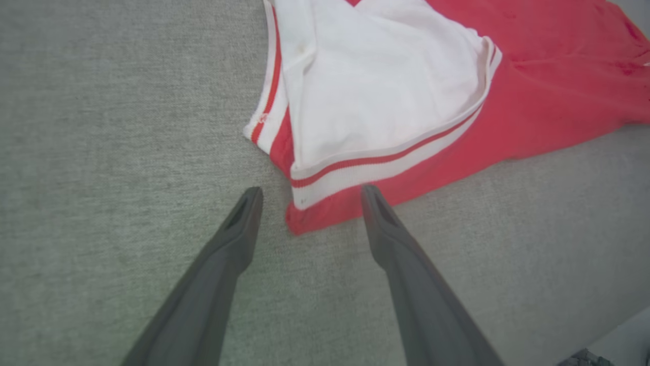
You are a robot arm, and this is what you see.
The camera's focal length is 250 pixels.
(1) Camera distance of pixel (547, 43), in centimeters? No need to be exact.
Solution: 19 centimeters
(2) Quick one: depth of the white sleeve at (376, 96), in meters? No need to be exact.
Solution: 0.13 meters
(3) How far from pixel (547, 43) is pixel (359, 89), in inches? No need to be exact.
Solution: 7 inches
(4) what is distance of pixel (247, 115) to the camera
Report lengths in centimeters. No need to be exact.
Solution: 12 centimeters
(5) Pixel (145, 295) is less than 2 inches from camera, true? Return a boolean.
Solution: false
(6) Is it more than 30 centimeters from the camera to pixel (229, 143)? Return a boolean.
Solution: false
